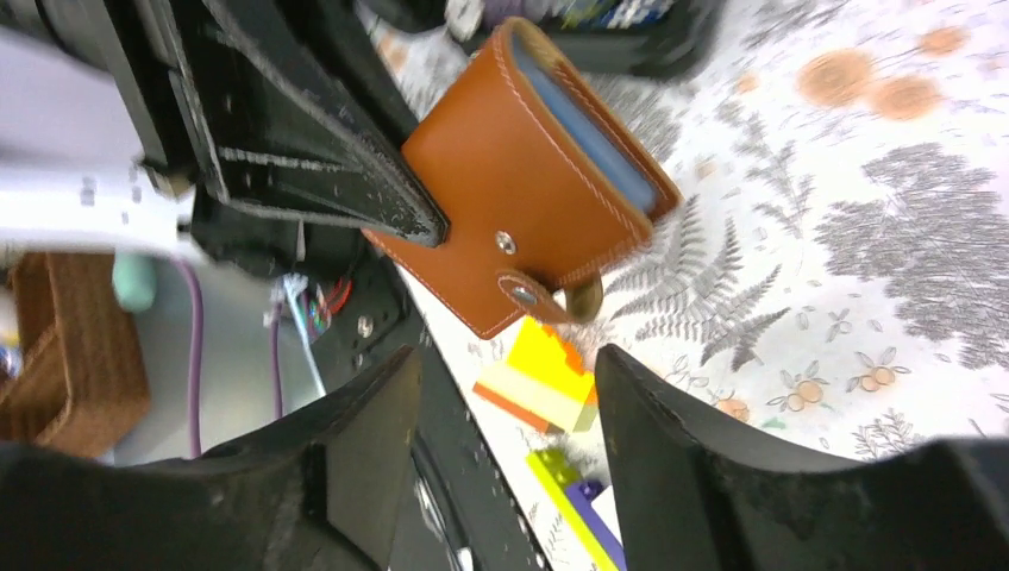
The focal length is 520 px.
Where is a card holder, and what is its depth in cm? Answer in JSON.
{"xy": [551, 190], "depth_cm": 15.0}
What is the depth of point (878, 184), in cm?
29.8
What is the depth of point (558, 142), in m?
0.14
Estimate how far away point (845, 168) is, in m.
0.31
